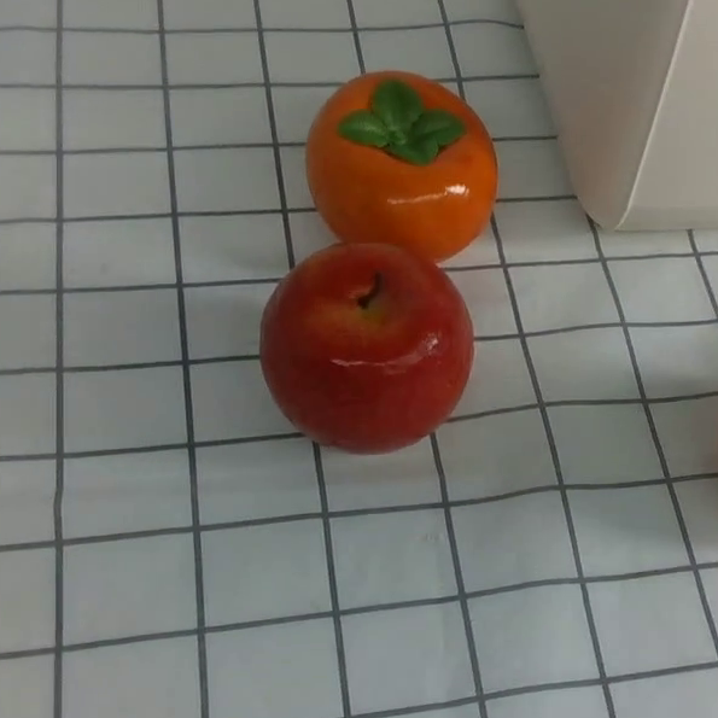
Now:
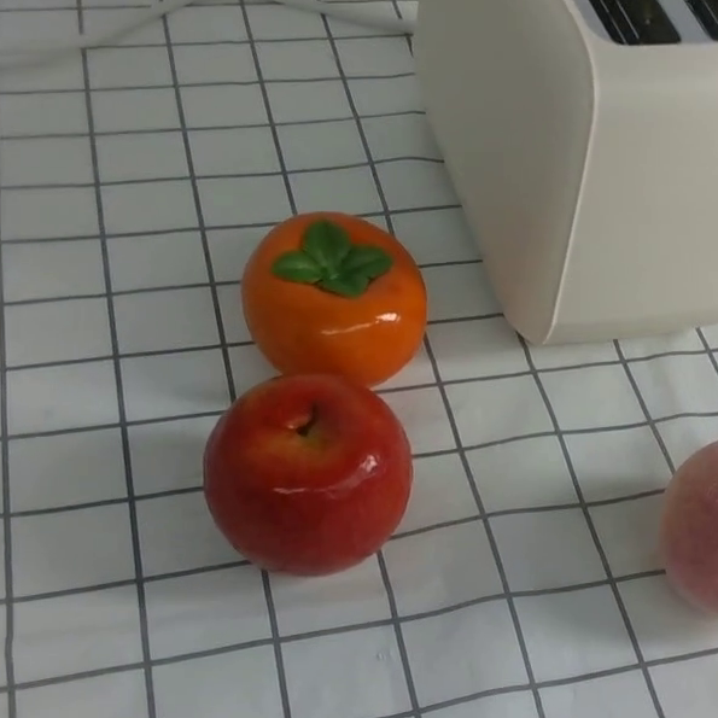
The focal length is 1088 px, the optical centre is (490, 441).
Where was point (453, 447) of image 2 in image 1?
[514, 332]
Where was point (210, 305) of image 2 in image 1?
[272, 167]
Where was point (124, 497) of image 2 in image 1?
[179, 360]
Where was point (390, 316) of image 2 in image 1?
[459, 189]
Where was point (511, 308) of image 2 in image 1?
[584, 189]
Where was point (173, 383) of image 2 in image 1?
[231, 247]
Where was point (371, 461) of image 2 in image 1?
[432, 338]
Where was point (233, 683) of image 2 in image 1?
[281, 554]
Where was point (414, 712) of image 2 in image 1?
[460, 597]
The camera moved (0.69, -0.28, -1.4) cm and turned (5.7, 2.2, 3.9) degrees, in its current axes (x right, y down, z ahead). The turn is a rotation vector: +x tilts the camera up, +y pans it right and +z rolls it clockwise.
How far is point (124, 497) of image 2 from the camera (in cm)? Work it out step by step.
Match in image 1: (179, 360)
Lens distortion: small
Corrected for the turn = (179, 360) rotated by (-5.7, -2.2, -3.9) degrees = (133, 491)
Parallax in x = 133 - 124 = 9 px, too small to triangulate
Estimated depth ≈ 44.8 cm
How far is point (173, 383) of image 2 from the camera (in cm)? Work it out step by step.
Match in image 1: (231, 247)
Lens distortion: small
Corrected for the turn = (231, 247) rotated by (-5.7, -2.2, -3.9) degrees = (181, 375)
Parallax in x = 181 - 173 = 8 px, too small to triangulate
Estimated depth ≈ 48.9 cm
